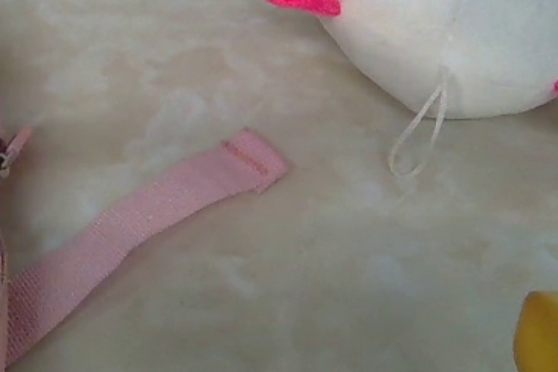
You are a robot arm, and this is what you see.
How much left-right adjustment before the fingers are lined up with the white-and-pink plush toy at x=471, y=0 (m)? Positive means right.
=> 0.085
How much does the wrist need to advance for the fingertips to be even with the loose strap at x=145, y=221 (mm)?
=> 104
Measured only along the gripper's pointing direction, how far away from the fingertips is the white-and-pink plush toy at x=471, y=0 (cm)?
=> 12.8
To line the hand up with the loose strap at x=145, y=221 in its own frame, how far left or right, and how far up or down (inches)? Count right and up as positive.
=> -1.0, -2.3
